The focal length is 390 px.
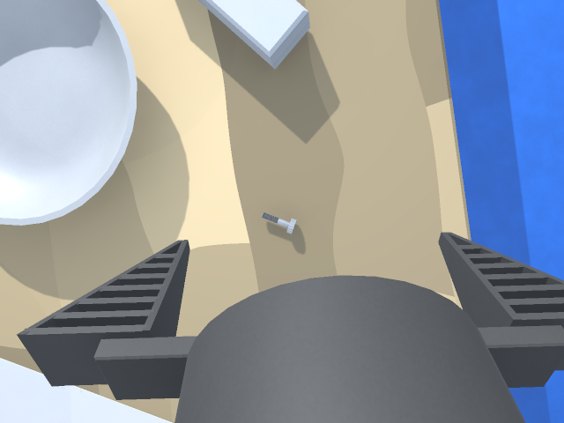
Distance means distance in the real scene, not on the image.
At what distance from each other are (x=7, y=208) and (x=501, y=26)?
84.5 cm

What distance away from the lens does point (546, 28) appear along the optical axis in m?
0.727

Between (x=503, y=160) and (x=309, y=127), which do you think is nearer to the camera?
(x=309, y=127)

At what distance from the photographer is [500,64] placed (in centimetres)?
74.1

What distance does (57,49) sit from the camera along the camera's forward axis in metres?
0.190

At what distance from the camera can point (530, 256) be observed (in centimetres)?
76.4

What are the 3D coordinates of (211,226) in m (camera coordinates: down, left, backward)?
(0.008, 0.035, -0.194)

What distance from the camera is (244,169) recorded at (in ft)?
0.622

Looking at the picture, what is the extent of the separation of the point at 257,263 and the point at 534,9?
0.821 metres

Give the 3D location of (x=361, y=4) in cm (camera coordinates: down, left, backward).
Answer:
(-9.4, -3.6, -17.8)

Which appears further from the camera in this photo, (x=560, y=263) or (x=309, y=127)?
(x=560, y=263)

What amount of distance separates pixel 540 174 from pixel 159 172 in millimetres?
786

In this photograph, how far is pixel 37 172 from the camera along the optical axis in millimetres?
196

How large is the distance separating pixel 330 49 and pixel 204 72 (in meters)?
0.060

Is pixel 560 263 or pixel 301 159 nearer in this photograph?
pixel 301 159

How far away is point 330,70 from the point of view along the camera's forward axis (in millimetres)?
181

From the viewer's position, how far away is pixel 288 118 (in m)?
0.185
